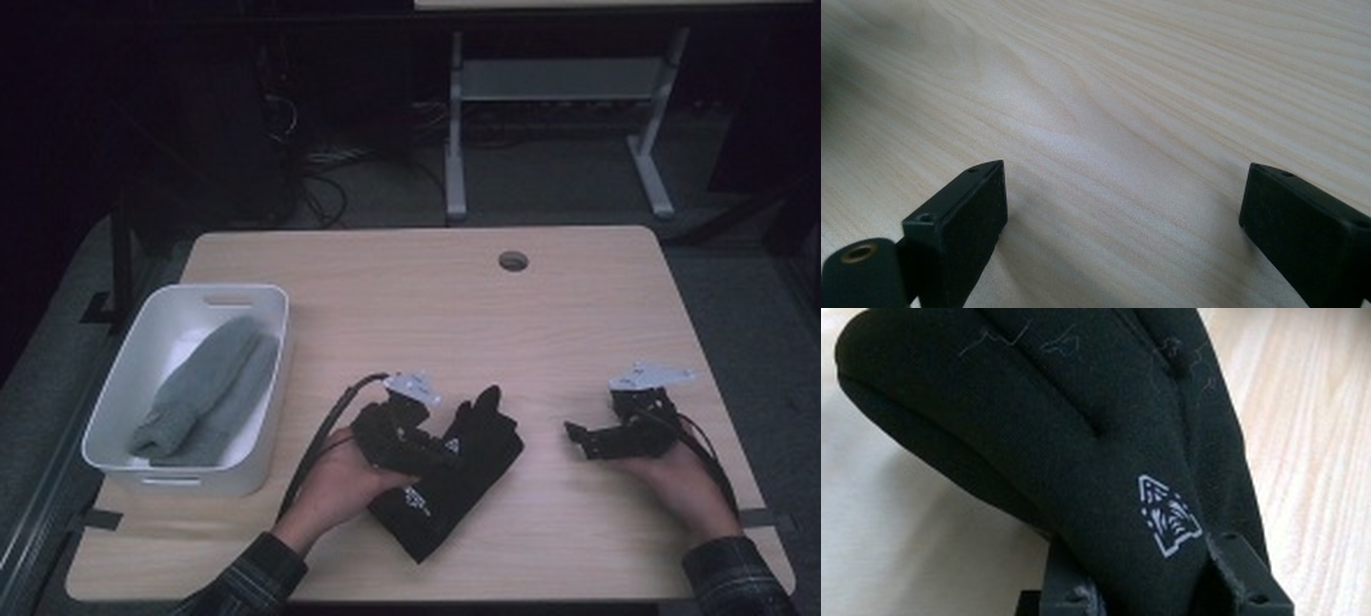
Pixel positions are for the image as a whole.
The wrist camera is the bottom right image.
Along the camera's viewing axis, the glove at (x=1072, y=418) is 8.9cm out.
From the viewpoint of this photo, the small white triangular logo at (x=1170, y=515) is 8.8cm away.
